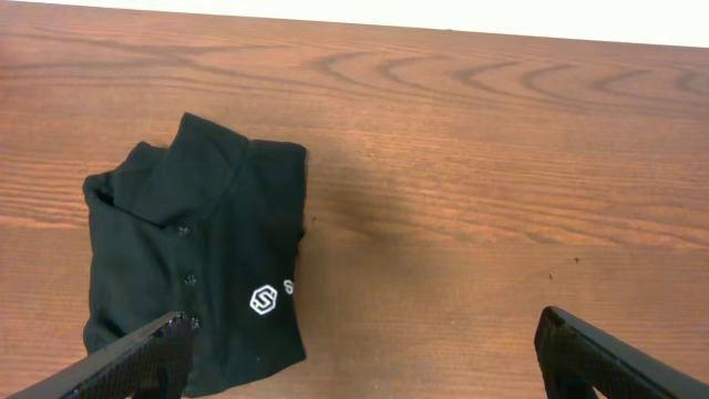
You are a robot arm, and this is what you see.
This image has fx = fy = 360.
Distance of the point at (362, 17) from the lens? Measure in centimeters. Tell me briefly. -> From the viewpoint of this photo, the point at (362, 17) is 53.5 cm away.
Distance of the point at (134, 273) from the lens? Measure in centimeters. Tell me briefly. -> From the viewpoint of this photo, the point at (134, 273) is 28.9 cm away.
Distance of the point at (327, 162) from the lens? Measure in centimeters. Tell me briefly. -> From the viewpoint of this photo, the point at (327, 162) is 41.3 cm away.
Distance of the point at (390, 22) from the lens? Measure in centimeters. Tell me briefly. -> From the viewpoint of this photo, the point at (390, 22) is 54.2 cm away.
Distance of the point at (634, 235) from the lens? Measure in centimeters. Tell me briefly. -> From the viewpoint of this photo, the point at (634, 235) is 39.3 cm away.
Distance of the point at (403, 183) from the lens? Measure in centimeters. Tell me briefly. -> From the viewpoint of this photo, the point at (403, 183) is 40.6 cm away.
